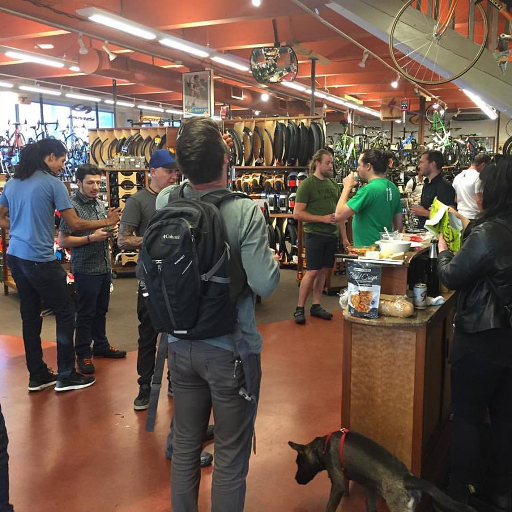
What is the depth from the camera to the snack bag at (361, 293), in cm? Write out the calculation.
Edge pixels: (363, 262), (363, 318)
Physical size across the view ≈ 26.7 cm
Size in the image = 318 - 262 = 56 px
Focal length ≈ 540 px
Depth = focal length · physical size / size in the image = 540 · 26.7 / 56 = 257.5 cm
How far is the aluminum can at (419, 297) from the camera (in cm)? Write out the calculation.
Edge pixels: (420, 283), (420, 309)
Physical size across the view ≈ 13.2 cm
Size in the image = 309 - 283 = 26 px
Depth = focal length · physical size / size in the image = 540 · 13.2 / 26 = 274.2 cm
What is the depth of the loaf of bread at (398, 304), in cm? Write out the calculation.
Edge pixels: (379, 305), (414, 308)
Physical size across the view ≈ 17.1 cm
Size in the image = √((414 - 379)² + (308 - 305)²) = 35 px
Depth = focal length · physical size / size in the image = 540 · 17.1 / 35 = 263.8 cm
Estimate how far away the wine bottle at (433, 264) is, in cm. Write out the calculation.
Edge pixels: (433, 239), (433, 297)
Physical size across the view ≈ 32.5 cm
Size in the image = 297 - 239 = 58 px
Depth = focal length · physical size / size in the image = 540 · 32.5 / 58 = 302.6 cm
